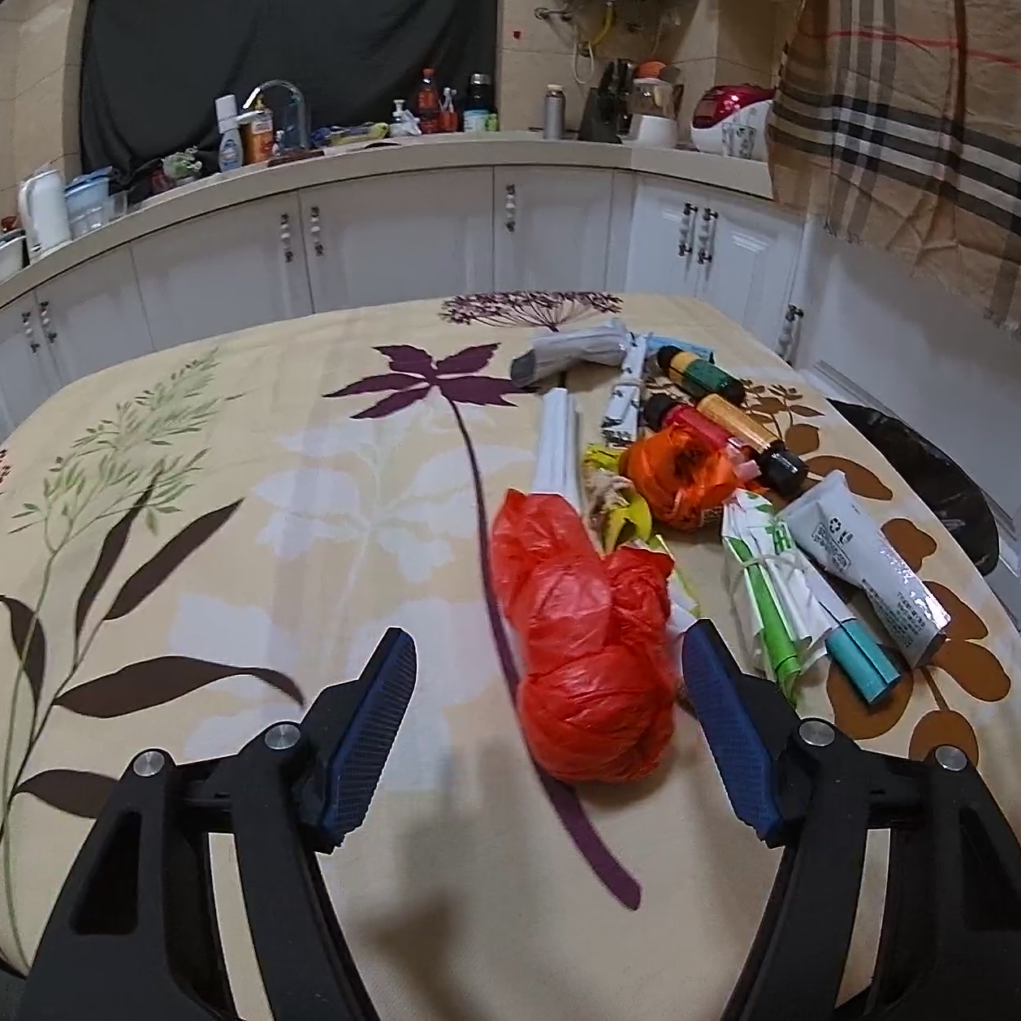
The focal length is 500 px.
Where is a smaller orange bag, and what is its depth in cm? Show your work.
Position in the image: (673, 469)
Opposite edges: (642, 437), (711, 509)
Size in the image = √((711 − 642)² + (509 − 437)²) = 100 px
Physical size ≈ 4.1 cm
Depth = focal length × physical size ÷ size in the image = 500 × 4.1 ÷ 100 = 20.5 cm
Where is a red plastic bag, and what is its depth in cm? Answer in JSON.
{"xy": [597, 693], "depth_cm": 11.5}
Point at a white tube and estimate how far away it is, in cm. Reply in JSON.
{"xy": [827, 524], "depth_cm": 18.9}
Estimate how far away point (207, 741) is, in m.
0.125
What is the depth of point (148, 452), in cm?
24.9
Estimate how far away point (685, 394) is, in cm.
30.6
